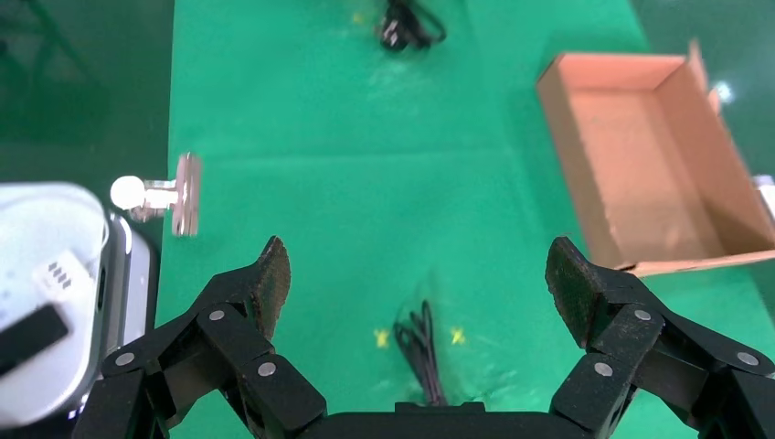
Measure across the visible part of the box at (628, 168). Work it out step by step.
Actual size: about 19.1 cm
Endpoints: (568, 187), (730, 136)
Size in pixels = sqrt((730 - 568)^2 + (187 - 136)^2) = 170 px
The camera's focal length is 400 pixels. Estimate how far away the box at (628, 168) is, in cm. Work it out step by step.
Distance = focal length * actual size / size in pixels = 400 * 19.1 / 170 = 44.9 cm
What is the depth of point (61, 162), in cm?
105.0
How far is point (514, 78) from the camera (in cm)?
48.1
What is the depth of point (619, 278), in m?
0.116
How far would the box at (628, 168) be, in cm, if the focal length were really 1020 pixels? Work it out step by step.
Distance = focal length * actual size / size in pixels = 1020 * 19.1 / 170 = 114.6 cm
